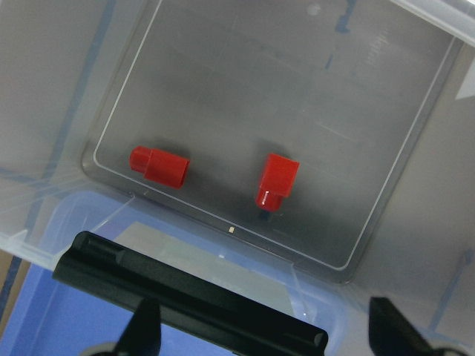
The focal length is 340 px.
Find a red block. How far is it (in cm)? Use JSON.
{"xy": [162, 167], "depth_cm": 34.5}
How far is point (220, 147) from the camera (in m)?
0.378
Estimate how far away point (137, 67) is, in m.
0.368
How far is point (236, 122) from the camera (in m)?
0.377
